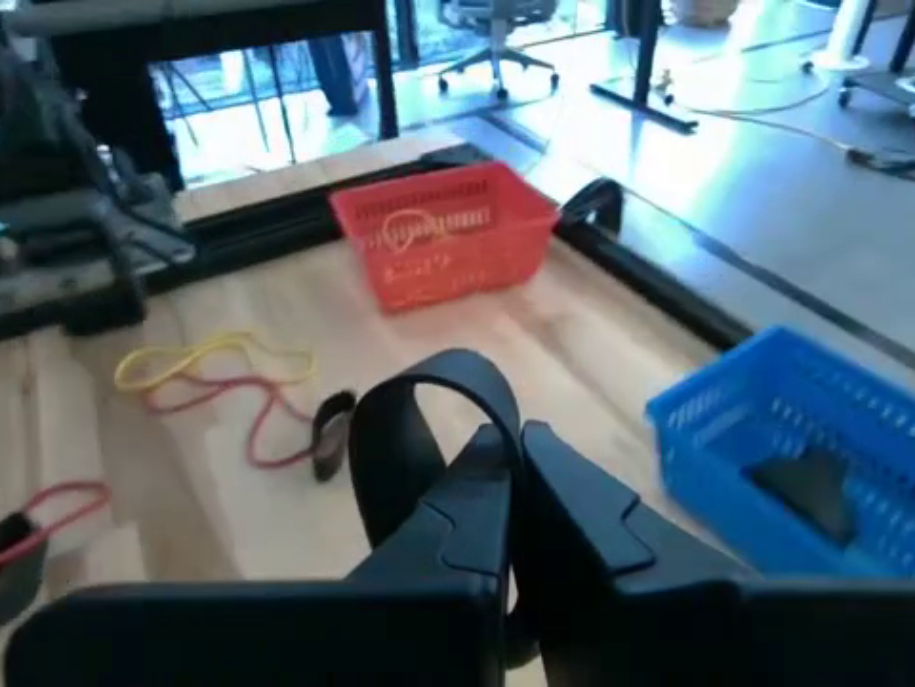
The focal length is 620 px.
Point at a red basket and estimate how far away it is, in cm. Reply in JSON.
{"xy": [471, 237], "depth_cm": 43.8}
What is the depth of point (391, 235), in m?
0.522
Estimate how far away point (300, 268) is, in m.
0.518
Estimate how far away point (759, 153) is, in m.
2.684
